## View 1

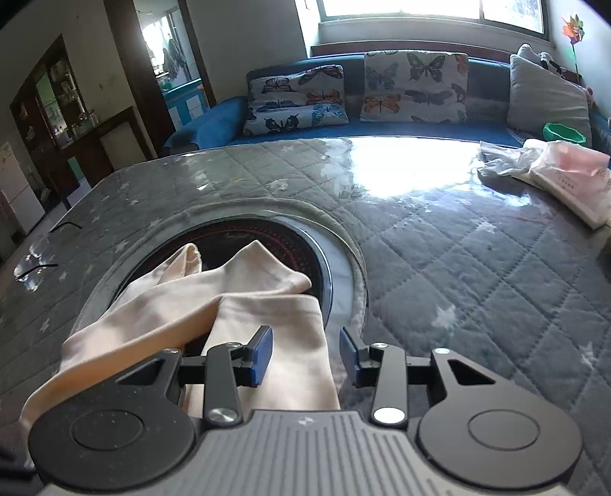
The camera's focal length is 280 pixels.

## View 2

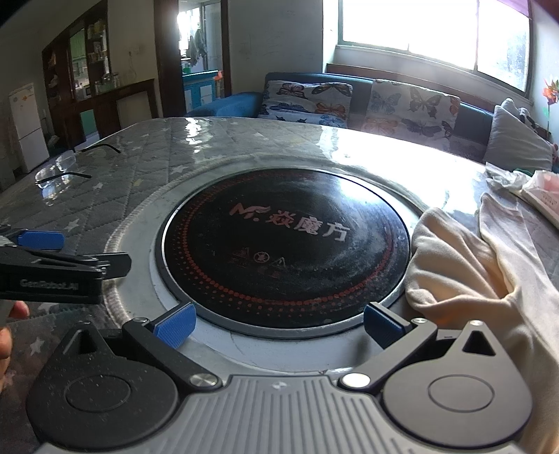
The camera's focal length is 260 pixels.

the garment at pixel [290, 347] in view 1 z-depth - 0.15 m.
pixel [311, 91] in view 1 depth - 1.42 m.
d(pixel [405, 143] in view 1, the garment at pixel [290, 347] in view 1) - 0.35 m.
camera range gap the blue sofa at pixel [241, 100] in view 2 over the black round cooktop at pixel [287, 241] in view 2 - 1.27 m.
